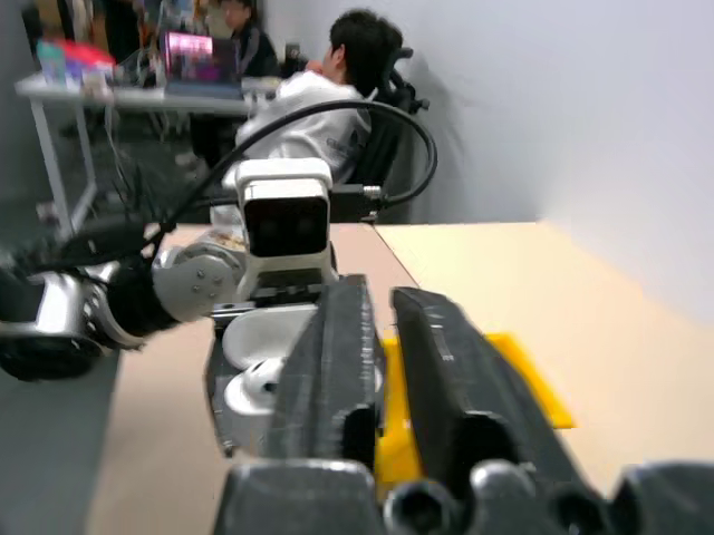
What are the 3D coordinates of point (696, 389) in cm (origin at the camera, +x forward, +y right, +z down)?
(51.6, 41.1, 14.8)

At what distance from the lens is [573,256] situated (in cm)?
81.3

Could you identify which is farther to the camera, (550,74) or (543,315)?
(550,74)

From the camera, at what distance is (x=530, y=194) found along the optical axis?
38.11 inches

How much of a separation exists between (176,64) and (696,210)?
1.79m

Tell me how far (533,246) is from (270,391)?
76.8cm

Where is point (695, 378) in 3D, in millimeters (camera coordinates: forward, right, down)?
(533, 423, 140)

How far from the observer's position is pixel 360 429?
0.205 feet

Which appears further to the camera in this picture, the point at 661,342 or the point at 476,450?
the point at 661,342

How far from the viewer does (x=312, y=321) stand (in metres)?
0.08

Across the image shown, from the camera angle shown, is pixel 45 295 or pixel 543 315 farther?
pixel 543 315

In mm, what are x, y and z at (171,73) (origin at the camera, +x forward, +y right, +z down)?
(1758, -725, -775)

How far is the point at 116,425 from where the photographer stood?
0.37 metres

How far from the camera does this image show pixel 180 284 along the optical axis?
0.30 m

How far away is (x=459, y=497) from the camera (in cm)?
6.4

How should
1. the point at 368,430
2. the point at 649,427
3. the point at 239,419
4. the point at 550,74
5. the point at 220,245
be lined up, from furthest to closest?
the point at 550,74 > the point at 649,427 > the point at 220,245 > the point at 239,419 > the point at 368,430

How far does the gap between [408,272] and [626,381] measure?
0.32m

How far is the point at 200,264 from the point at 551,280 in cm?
60.3

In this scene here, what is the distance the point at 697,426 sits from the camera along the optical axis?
46.1cm

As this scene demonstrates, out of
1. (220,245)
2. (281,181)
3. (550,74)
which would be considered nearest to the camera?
(281,181)

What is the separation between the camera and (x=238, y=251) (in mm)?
300

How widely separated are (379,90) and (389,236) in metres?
0.65

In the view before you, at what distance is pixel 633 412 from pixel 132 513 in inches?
19.17
